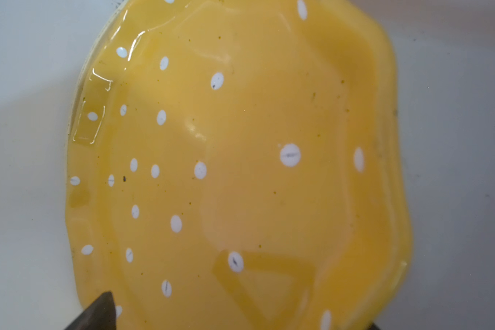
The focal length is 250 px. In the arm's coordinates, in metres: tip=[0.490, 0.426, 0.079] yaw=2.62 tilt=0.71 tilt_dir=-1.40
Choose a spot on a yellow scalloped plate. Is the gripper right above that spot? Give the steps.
Yellow scalloped plate: at (239, 226)
Where the gripper would land: (244, 279)
Error right in the picture ~ -0.003 m
Error up in the picture ~ 0.024 m
Picture right, in the arm's axes = (cos(yaw), sin(yaw)) = (cos(2.62), sin(2.62)) = (-0.867, 0.498)
Picture up, in the arm's axes = (-sin(yaw), cos(yaw)) = (-0.498, -0.867)
Move = error right * picture right + error up * picture up = -0.003 * (-0.867, 0.498) + 0.024 * (-0.498, -0.867) = (-0.009, -0.022) m
New position = tip + move = (0.490, 0.426) + (-0.009, -0.022) = (0.481, 0.404) m
Length of the move = sqrt((-0.009)**2 + (-0.022)**2) = 0.024 m
Lined up (within 0.02 m)? 0.024 >= 0.02, so no
